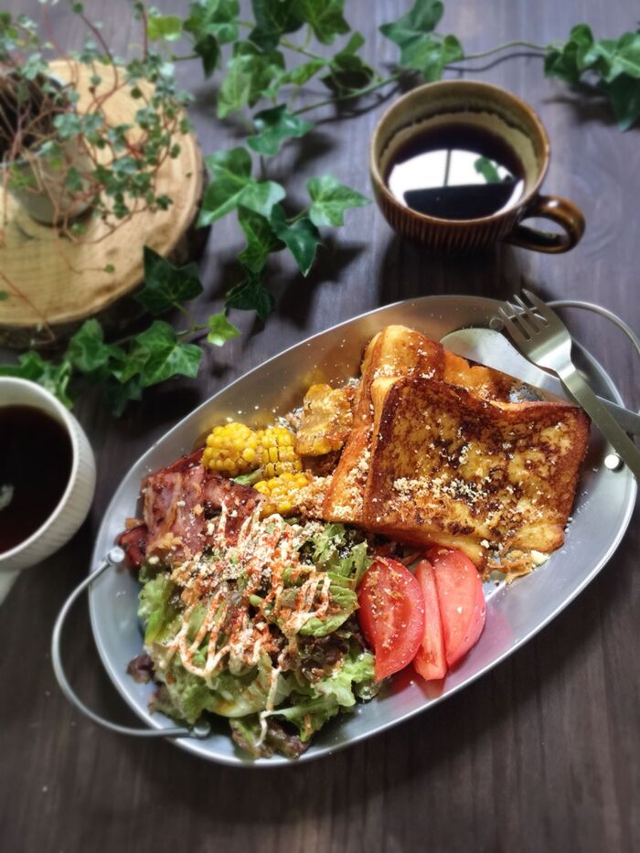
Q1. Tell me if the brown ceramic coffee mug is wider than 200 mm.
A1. No.

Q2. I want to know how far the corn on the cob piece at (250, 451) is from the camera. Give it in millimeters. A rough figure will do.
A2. Approximately 541 mm.

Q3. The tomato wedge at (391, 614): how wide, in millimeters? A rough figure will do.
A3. Approximately 33 mm.

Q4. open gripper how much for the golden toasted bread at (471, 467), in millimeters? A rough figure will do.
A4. Approximately 110 mm.

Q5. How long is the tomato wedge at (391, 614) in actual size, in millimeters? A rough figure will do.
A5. Approximately 58 mm.

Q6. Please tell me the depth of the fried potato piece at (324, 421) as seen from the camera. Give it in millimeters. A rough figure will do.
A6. Approximately 548 mm.

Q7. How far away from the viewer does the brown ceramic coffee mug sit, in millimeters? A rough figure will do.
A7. Approximately 583 mm.

